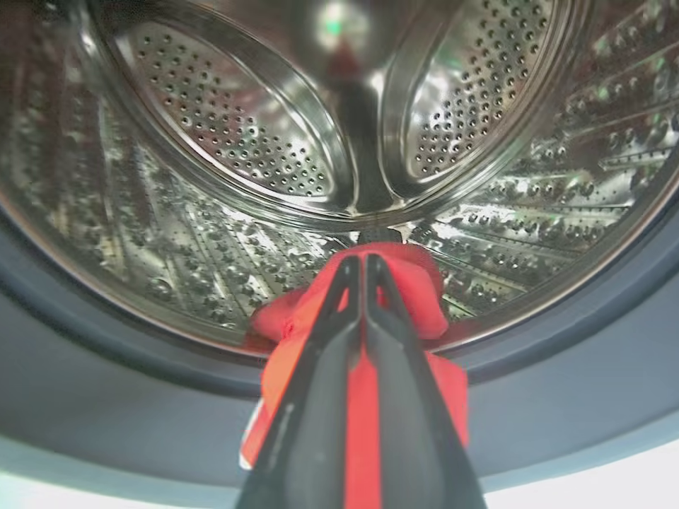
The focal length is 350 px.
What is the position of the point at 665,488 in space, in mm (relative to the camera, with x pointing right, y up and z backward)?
(191, -140, -181)

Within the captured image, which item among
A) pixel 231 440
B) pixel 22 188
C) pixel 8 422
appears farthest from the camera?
pixel 231 440

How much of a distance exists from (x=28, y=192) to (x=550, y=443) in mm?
288

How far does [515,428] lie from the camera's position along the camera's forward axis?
19.2 centimetres

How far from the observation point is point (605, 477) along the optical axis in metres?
0.179

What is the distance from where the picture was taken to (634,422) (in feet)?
0.490

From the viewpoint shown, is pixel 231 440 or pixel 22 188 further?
pixel 231 440

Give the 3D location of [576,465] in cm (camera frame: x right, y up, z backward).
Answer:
(11.7, -10.5, -16.0)

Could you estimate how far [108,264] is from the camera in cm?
21.1

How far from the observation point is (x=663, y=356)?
0.146m

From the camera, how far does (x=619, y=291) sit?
18.0 cm

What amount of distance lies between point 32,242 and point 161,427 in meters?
0.107

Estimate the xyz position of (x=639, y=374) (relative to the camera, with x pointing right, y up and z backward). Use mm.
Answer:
(146, -59, -154)

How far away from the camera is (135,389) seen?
188 mm

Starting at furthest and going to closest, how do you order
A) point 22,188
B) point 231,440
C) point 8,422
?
point 231,440 → point 22,188 → point 8,422

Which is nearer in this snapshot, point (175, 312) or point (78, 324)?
point (78, 324)

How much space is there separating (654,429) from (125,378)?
0.257m

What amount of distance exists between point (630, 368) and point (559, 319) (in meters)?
0.051

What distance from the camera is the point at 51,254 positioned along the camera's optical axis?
17.2 cm

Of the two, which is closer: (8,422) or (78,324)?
(8,422)

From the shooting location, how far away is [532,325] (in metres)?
0.220

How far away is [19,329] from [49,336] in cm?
1.5
